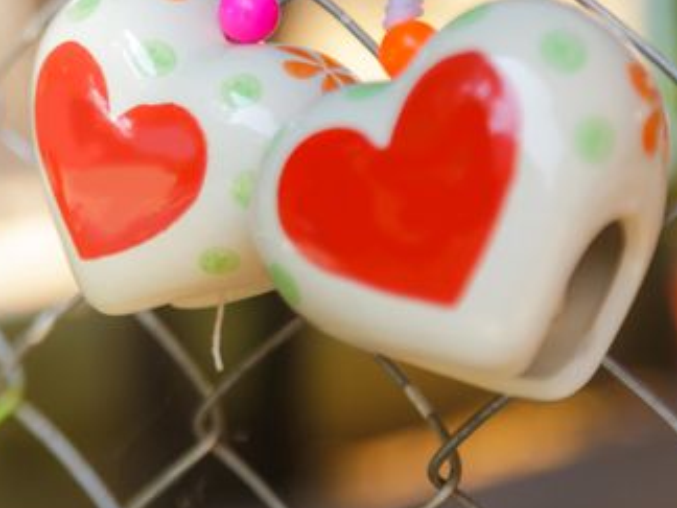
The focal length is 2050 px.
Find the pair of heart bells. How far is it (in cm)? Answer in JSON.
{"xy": [360, 176], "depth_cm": 33.7}
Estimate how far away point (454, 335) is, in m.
0.327
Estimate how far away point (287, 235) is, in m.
0.345
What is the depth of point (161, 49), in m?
0.368
